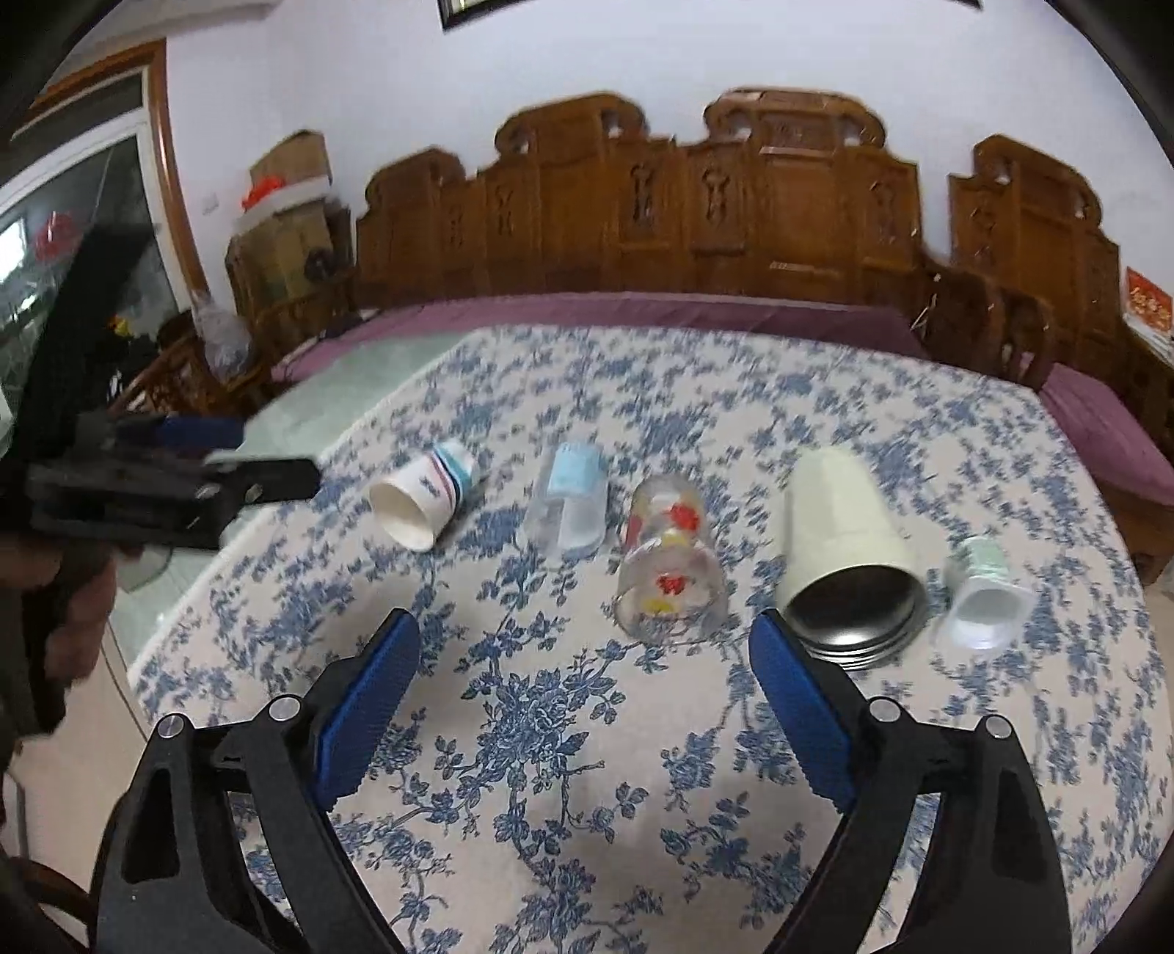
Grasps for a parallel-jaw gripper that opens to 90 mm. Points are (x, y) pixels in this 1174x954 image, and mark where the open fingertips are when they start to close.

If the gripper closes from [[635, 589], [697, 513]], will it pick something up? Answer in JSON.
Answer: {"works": false, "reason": "too_narrow"}

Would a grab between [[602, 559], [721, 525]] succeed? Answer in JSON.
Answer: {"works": true}

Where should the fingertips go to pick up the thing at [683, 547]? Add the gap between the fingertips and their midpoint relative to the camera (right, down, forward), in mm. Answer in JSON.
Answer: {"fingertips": [[609, 550], [727, 545]], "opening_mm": 78, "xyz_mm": [55, 35, 290]}

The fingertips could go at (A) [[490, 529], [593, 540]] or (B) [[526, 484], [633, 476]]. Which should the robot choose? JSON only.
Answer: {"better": "B", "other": "slips"}

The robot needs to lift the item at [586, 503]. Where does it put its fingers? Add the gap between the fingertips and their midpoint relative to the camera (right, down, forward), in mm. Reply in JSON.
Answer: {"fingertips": [[525, 499], [628, 497]], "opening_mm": 82, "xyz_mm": [-7, 3, 350]}

